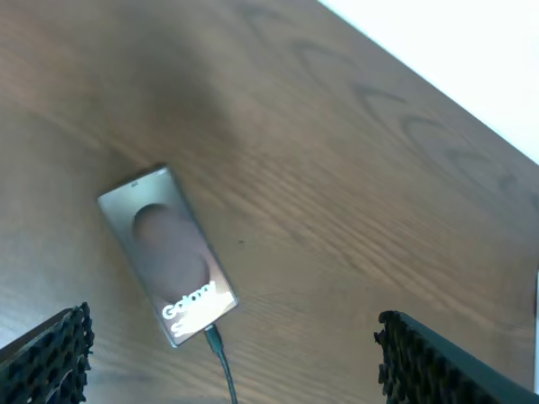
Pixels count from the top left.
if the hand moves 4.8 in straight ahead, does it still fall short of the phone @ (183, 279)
yes

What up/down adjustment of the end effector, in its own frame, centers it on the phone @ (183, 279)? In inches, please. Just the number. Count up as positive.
-6.0

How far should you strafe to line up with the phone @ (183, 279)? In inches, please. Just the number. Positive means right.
-2.4

